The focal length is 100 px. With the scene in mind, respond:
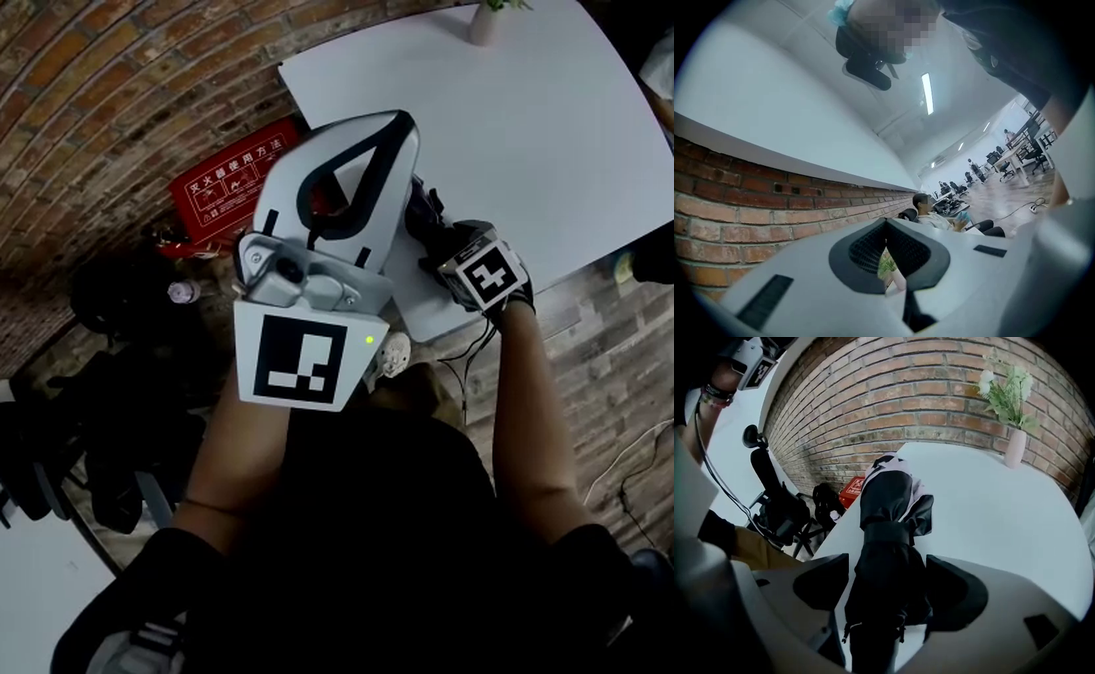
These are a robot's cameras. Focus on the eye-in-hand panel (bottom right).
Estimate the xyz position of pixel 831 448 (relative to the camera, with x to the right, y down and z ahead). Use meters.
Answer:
(-0.364, -0.394, 0.594)

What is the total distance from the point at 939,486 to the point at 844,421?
1.867 ft

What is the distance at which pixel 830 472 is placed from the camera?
801 millimetres

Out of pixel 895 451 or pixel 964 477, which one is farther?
pixel 895 451

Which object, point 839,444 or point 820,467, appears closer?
point 839,444

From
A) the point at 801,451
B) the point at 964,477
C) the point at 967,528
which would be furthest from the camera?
the point at 801,451

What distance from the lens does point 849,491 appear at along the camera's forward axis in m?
0.59

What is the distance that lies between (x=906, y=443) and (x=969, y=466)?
26.6cm

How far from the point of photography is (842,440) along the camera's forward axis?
52.1cm

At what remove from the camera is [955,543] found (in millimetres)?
115

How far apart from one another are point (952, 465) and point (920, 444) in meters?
0.19

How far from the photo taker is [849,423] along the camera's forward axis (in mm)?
422

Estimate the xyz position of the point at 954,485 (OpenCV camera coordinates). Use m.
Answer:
(0.150, -0.042, 0.186)

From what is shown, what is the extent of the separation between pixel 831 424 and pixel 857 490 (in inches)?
17.31

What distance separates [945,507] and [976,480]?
0.13 m

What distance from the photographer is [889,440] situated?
0.43m

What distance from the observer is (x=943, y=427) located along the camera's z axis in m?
0.29

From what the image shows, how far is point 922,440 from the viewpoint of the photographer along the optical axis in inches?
14.46

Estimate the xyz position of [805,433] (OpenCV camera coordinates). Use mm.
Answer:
(-611, -562, 561)

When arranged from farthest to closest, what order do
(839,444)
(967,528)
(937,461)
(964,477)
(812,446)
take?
(812,446) → (839,444) → (937,461) → (964,477) → (967,528)

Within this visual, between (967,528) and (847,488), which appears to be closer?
(967,528)

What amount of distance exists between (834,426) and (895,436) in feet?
1.23

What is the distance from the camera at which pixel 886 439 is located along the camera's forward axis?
16.84 inches
